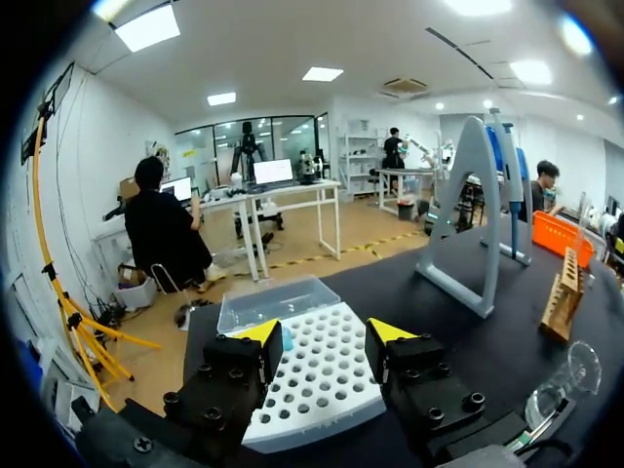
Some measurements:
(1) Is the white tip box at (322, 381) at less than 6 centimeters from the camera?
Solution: Nope
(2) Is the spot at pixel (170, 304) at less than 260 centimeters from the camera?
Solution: Yep
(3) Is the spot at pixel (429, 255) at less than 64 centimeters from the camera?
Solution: Yep
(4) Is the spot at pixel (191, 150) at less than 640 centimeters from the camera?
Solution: Yep
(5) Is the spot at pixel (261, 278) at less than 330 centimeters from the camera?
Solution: Yep
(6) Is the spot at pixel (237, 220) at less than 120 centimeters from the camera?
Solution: Nope
